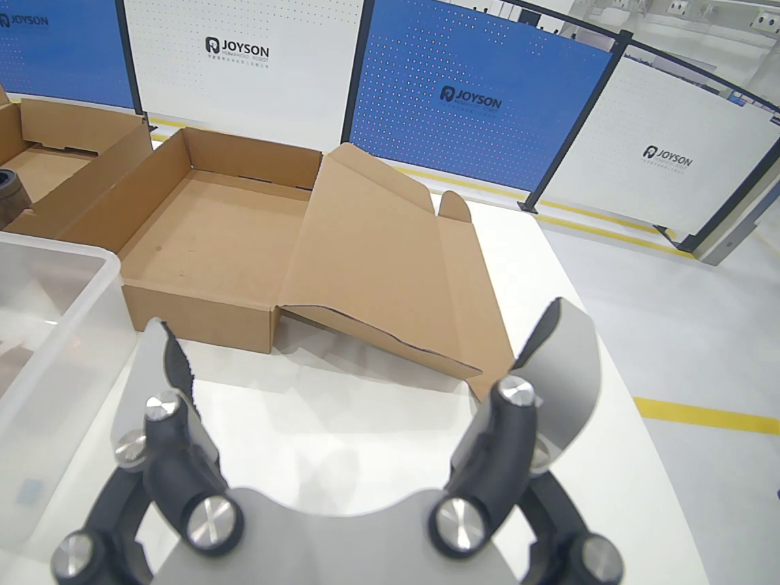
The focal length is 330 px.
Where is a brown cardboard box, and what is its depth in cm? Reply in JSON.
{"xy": [217, 228], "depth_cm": 42.9}
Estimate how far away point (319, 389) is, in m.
0.302
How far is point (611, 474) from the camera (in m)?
0.290
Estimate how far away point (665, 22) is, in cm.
201.9
